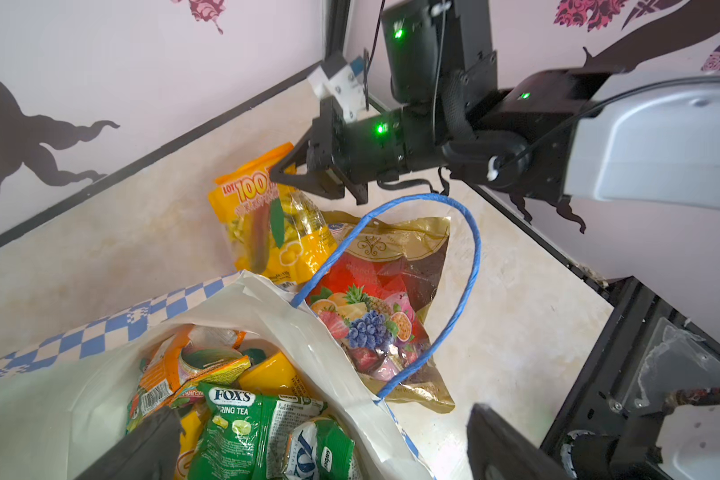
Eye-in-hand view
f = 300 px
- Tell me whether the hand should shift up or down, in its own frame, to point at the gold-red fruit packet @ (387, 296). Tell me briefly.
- Move the gripper down.
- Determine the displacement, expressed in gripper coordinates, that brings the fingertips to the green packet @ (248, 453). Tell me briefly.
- You'd move 2.5 inches left, 7.5 inches down and 4.3 inches forward.
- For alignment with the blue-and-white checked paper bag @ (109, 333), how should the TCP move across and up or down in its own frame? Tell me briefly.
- Move 4.9 inches left and 1.2 inches down.
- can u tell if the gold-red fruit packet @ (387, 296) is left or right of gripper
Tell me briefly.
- That's right.
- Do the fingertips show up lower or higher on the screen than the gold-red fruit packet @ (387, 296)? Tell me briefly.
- In the 2D image, the fingertips appear lower than the gold-red fruit packet @ (387, 296).
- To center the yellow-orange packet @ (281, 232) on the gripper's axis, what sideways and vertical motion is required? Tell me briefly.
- Move the gripper 1.7 inches left and 1.9 inches down.
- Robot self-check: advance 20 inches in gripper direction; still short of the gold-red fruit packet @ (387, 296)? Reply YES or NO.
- NO.
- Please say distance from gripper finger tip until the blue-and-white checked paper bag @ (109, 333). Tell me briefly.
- Distance is 5.9 inches.
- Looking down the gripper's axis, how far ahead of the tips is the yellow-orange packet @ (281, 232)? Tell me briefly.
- 10.4 inches from the fingertips.
